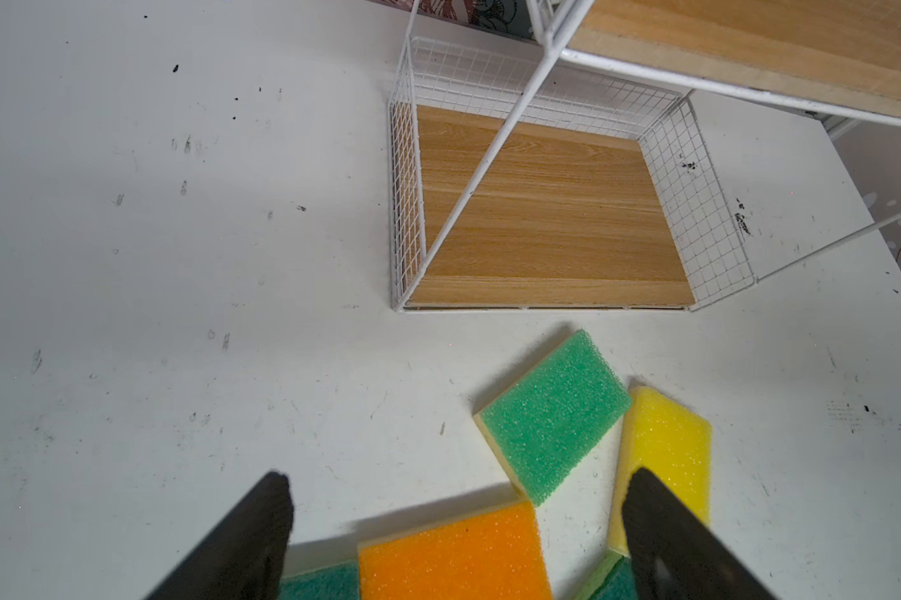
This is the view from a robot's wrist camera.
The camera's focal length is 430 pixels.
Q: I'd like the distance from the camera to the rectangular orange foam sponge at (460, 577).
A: Its depth is about 10.2 in.
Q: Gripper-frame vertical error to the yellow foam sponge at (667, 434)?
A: In the gripper's own frame, the vertical correction needed to align with the yellow foam sponge at (667, 434) is 7.7 in down.
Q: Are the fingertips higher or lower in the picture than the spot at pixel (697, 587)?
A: The fingertips are higher in the picture.
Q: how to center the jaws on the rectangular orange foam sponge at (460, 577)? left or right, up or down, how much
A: I'd say 0.2 in to the right and 7.8 in down.
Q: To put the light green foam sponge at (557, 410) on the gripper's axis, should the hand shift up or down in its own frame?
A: In the gripper's own frame, the vertical direction toward the light green foam sponge at (557, 410) is down.
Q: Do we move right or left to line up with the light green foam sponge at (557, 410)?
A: Going by the photo, right.
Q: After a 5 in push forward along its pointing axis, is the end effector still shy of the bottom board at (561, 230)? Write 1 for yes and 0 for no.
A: 1
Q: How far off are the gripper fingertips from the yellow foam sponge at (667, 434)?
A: 12.5 in away.
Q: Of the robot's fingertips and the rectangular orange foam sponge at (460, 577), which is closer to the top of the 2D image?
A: The robot's fingertips are closer to the top edge than the rectangular orange foam sponge at (460, 577).
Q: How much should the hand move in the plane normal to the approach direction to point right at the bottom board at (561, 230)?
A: The in-plane displacement from the gripper axis to the bottom board at (561, 230) amounts to 4.1 in to the right and 3.3 in down.
